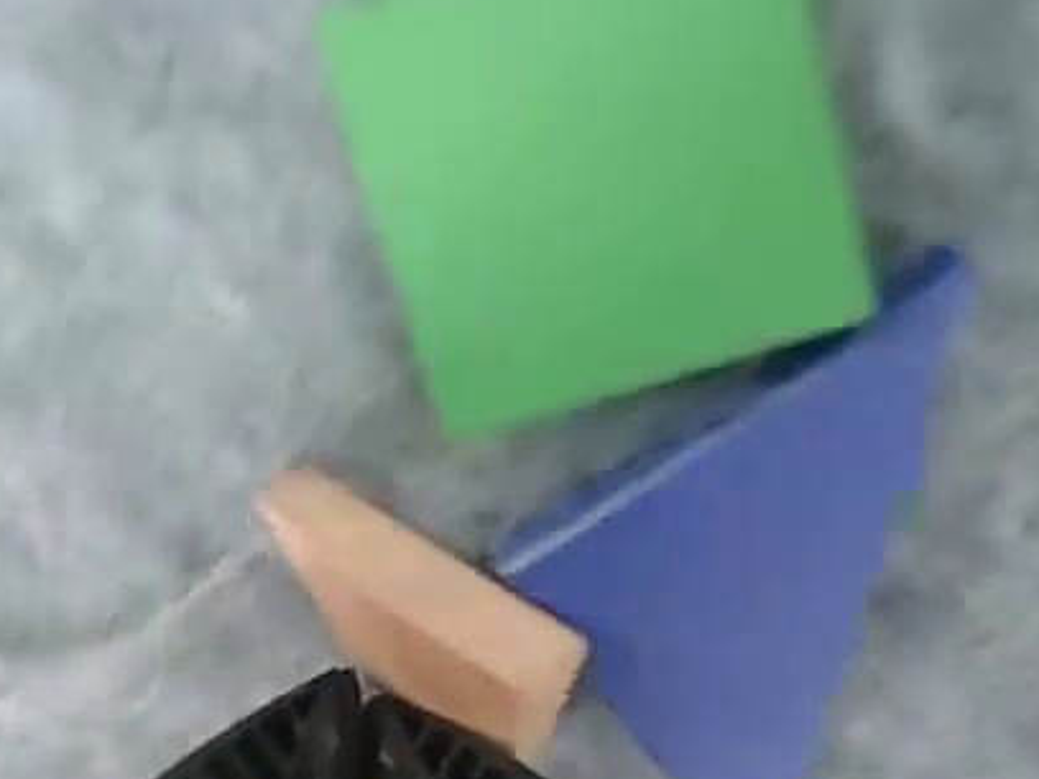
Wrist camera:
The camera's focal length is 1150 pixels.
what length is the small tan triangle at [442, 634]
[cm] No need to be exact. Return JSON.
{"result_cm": 3}

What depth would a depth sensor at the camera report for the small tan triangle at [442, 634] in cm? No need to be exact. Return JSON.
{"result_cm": 11}

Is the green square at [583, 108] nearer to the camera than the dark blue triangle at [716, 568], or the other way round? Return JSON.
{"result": "green square"}

